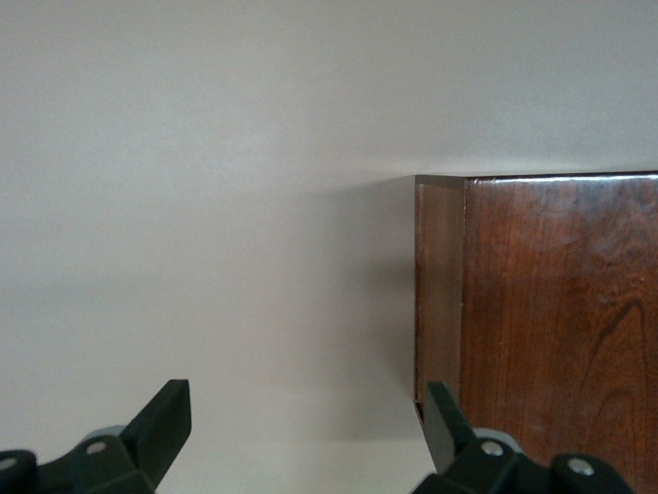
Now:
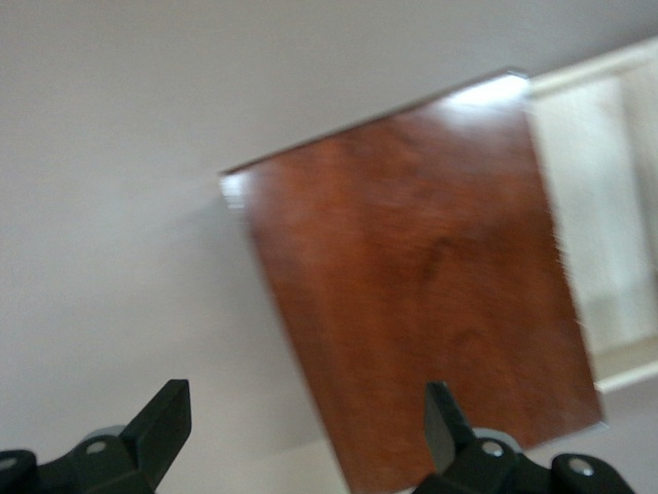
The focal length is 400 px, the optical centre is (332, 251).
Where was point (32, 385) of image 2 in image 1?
[113, 307]
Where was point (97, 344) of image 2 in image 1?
[192, 286]
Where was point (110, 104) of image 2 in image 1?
[292, 60]
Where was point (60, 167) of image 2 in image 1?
[219, 104]
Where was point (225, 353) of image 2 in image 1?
[314, 332]
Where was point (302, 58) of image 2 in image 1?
[491, 78]
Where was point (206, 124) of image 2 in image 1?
[377, 109]
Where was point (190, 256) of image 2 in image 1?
[315, 230]
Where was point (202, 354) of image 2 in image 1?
[291, 327]
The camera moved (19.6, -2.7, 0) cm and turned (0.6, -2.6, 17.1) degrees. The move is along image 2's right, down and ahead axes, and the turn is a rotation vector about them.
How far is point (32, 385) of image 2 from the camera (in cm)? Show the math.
Match in image 1: (113, 307)
Lens distortion: small
With the camera's turn undone = (113, 307) rotated by (-0.6, 2.6, -17.1) degrees = (161, 368)
Disparity in x = 161 - 32 = 129 px
Pixels from centre = 161 - 332 = -171 px
Depth = (focal length * move right - pixels from centre * move ahead) / disparity = (400 * 19.6 - (-171) * 0) / 129 = (7840 - 0) / 129 = 7840 / 129 = 60.8 cm
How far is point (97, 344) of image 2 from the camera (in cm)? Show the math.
Match in image 1: (192, 286)
Lens distortion: small
With the camera's turn undone = (192, 286) rotated by (-0.6, 2.6, -17.1) degrees = (228, 326)
Disparity in x = 228 - 97 = 131 px
Pixels from centre = 228 - 332 = -104 px
Depth = (focal length * move right - pixels from centre * move ahead) / disparity = (400 * 19.6 - (-104) * 0) / 131 = (7840 - 0) / 131 = 7840 / 131 = 59.8 cm
